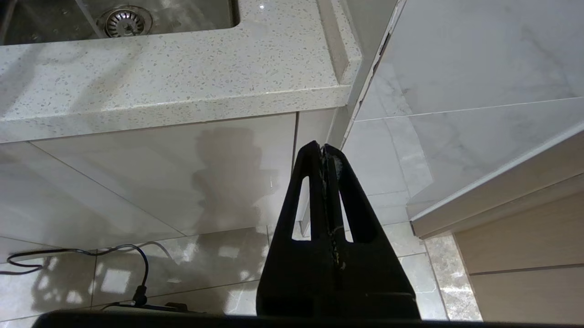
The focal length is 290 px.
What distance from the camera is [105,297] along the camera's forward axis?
952mm

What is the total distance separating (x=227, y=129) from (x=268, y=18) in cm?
13.8

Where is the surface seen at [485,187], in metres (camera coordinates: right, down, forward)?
(0.406, 0.048, 0.610)

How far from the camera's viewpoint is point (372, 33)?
0.746 ft

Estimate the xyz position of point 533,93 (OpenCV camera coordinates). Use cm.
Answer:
(26.6, -8.0, 31.9)

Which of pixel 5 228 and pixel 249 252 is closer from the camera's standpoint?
pixel 5 228

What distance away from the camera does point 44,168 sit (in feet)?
1.317

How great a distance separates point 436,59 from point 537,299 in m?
0.802

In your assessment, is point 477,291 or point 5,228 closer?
point 5,228

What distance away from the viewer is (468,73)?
0.271 m

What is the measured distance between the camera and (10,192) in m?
0.469

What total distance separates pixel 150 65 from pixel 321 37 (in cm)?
18.2

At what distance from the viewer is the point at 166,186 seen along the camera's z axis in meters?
0.538

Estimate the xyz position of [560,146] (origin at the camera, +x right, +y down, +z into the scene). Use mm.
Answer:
(418, -29, 449)

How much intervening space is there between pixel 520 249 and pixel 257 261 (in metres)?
0.743

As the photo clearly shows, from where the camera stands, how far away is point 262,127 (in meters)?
0.372

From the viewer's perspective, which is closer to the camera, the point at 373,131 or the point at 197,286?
the point at 373,131

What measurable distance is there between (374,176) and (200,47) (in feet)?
1.153

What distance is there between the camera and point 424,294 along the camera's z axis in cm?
93.1

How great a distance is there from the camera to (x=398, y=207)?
29.48 inches

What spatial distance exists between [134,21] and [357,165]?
593 millimetres

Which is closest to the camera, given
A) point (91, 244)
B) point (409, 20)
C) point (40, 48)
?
point (409, 20)

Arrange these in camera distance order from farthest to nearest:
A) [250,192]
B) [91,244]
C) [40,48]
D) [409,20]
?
1. [91,244]
2. [250,192]
3. [40,48]
4. [409,20]
